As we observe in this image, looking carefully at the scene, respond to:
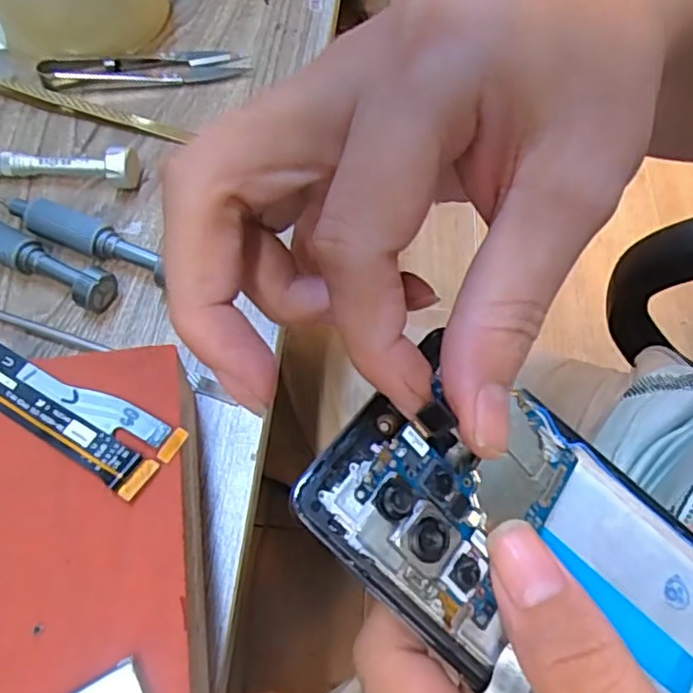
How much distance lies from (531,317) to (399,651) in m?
0.089

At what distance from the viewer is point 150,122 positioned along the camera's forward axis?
0.303 metres

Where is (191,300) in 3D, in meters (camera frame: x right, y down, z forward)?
(-0.035, -0.010, 0.140)

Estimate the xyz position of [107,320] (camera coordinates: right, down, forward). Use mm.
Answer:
(-99, -11, 257)

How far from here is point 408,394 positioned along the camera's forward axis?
0.503 ft

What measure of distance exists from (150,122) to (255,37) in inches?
3.37

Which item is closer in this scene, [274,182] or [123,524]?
[274,182]

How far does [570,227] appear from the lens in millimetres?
147

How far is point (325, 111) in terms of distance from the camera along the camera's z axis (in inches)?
5.65

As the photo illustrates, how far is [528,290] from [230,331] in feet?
0.236

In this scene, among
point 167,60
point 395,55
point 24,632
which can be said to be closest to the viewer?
point 395,55

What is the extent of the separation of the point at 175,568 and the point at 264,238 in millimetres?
96

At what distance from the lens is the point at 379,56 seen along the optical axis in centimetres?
14.1

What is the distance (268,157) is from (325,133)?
1.5 centimetres

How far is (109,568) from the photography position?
174 mm

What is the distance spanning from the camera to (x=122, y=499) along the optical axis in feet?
0.600

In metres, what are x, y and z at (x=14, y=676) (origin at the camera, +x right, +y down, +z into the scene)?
(-0.086, 0.086, 0.160)

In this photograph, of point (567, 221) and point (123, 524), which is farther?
point (123, 524)

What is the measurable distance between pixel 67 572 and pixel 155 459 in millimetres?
38

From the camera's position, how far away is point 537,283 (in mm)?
149

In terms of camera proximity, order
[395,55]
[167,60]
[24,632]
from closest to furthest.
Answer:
[395,55]
[24,632]
[167,60]

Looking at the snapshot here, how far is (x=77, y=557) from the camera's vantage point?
0.175 m

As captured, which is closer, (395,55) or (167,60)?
(395,55)
